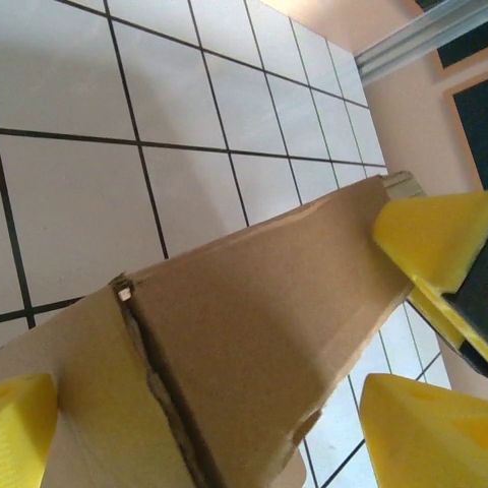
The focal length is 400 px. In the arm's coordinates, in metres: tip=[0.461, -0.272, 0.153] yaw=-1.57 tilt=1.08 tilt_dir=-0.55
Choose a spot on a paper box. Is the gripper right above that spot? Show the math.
Paper box: at (265, 305)
Spot straight below the gripper: (207, 392)
Gap right in the picture ≈ -0.002 m
Gap up in the picture ≈ 0.017 m
Picture right, in the arm's axes = (cos(yaw), sin(yaw)) = (cos(-1.57), sin(-1.57)) = (0.001, -1.000)
Picture up, in the arm's axes = (-sin(yaw), cos(yaw)) = (1.000, 0.001)
Move = gap right · picture right + gap up · picture up = -0.002 · (0.001, -1.000) + 0.017 · (1.000, 0.001) = (0.017, 0.002) m
New position = tip + move = (0.461, -0.272) + (0.017, 0.002) = (0.478, -0.270) m
Length of the move = √(0.017² + 0.002²) = 0.017 m
Lined up (within 0.02 m)? 0.017 < 0.02, so yes
